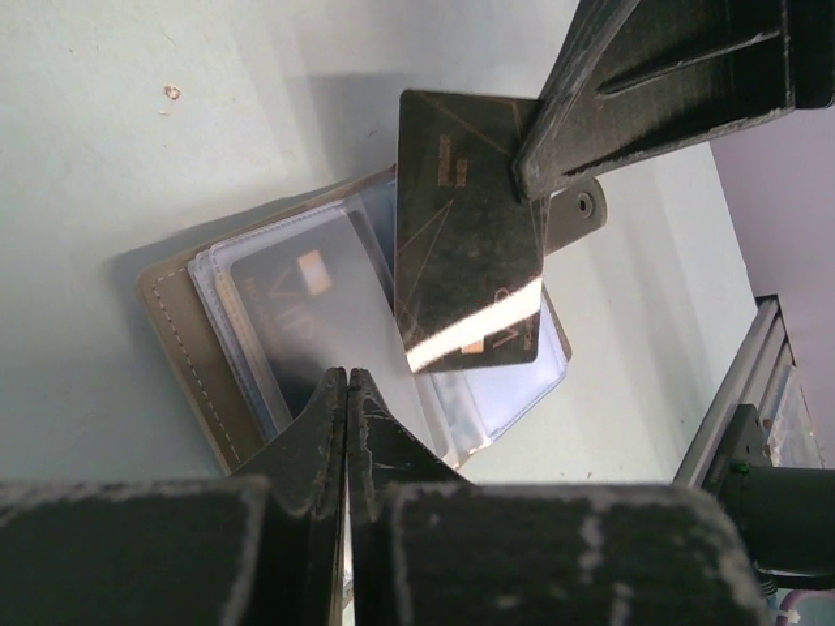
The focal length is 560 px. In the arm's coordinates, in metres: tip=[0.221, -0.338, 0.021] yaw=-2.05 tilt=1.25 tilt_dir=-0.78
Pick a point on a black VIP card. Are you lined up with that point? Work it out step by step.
Black VIP card: at (471, 228)
Going straight down, the gripper lands at: (311, 387)
Gap right in the image: about 0.038 m
Gap up in the image: about 0.049 m
Image right, in the arm's axes = (cos(yaw), sin(yaw)) = (cos(-2.05), sin(-2.05)) = (-0.461, -0.887)
Image up, in the arm's axes = (-sin(yaw), cos(yaw)) = (0.887, -0.461)
Move = gap right * image right + gap up * image up = 0.038 * (-0.461, -0.887) + 0.049 * (0.887, -0.461) = (0.026, -0.056) m
Target = tip + move = (0.221, -0.338) + (0.026, -0.056) = (0.247, -0.394) m
Length of the move = sqrt(0.026^2 + (-0.056)^2) = 0.062 m
Lined up (within 0.02 m)? 0.062 >= 0.02, so no
